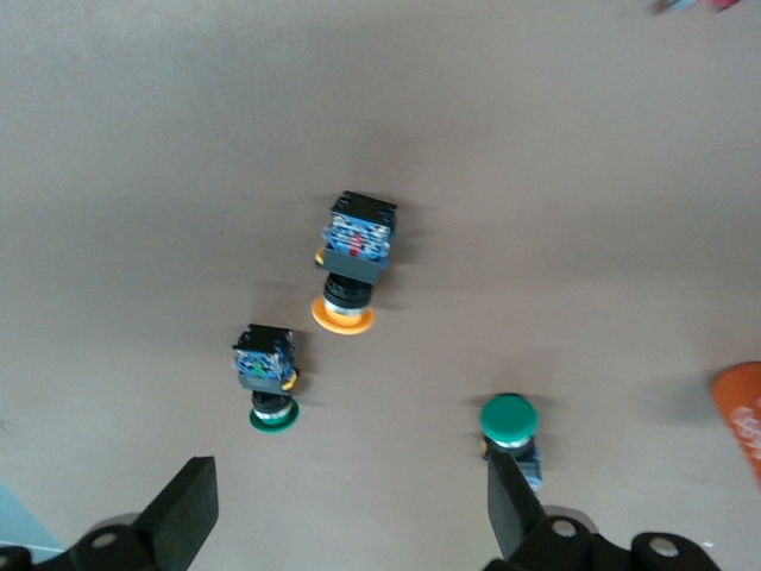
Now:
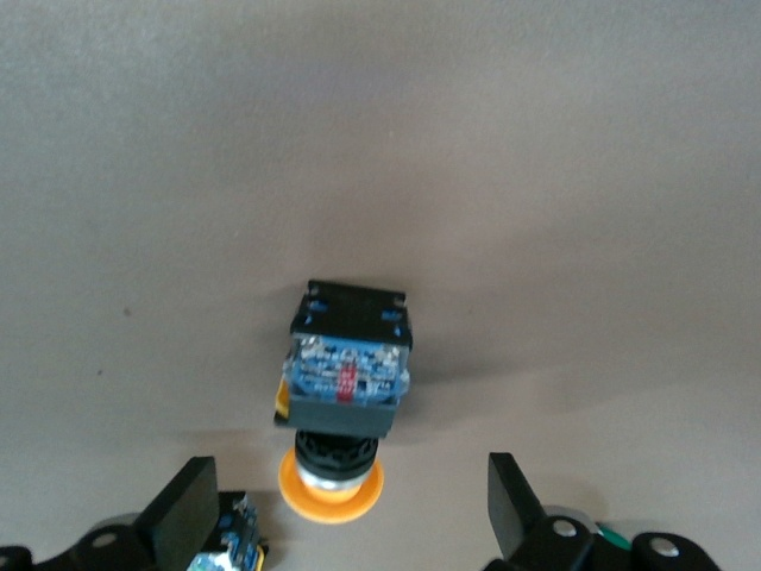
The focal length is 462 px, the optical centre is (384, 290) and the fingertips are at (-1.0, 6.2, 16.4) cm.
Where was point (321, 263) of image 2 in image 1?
[352, 182]
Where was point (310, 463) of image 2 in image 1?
[330, 294]
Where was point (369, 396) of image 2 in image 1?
[366, 254]
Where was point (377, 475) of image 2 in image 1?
[369, 315]
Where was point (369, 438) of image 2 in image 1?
[365, 283]
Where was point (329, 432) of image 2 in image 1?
[343, 274]
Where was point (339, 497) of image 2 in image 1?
[344, 320]
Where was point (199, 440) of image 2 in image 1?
[269, 288]
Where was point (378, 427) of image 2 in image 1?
[370, 275]
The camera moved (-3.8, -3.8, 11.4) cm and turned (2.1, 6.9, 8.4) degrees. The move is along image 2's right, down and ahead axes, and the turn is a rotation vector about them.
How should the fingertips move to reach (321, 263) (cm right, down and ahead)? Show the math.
In image 1: (352, 182)
Lens distortion: small
Without the rotation = (352, 182) rotated by (-2.1, -6.9, -8.4) degrees = (282, 208)
Parallax in y = 208 - 263 = -55 px
Pixels from centre = 208 - 290 = -82 px
Depth = (focal length · move down - pixels from centre · move ahead) / parallax = (462 · (-3.8) - (-82) · 11.4) / (-55) = (-1755.6 - (-934.8)) / (-55) = -820.8 / (-55) = 14.9 cm
Right of the camera = (x - centre x) · depth / focal length = (321 - 384) · 14.9 / 462 = -2.0 cm
Down from the camera = (y - centre y) · depth / focal length = (263 - 290) · 14.9 / 462 = -0.9 cm
Offset = (right, down, depth) - fingertips = (-2.0, -0.9, 14.9) - (-1.0, 6.2, 16.4) = (-1.0, -7.1, -1.5) cm
Between the fingers? no
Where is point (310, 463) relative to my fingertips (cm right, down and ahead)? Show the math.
In image 1: (330, 294)
Lens distortion: small
Without the rotation = (330, 294) rotated by (-2.1, -6.9, -8.4) degrees = (275, 323)
Parallax in y = 323 - 463 = -140 px
Pixels from centre = 323 - 290 = 33 px
Depth = (focal length · move down - pixels from centre · move ahead) / parallax = (462 · (-3.8) - 33 · 11.4) / (-140) = (-1755.6 - 376.2) / (-140) = -2131.8 / (-140) = 15.2 cm
Right of the camera = (x - centre x) · depth / focal length = (310 - 384) · 15.2 / 462 = -2.4 cm
Down from the camera = (y - centre y) · depth / focal length = (463 - 290) · 15.2 / 462 = 5.7 cm
Offset = (right, down, depth) - fingertips = (-2.4, 5.7, 15.2) - (-1.0, 6.2, 16.4) = (-1.4, -0.5, -1.2) cm
Between the fingers? yes
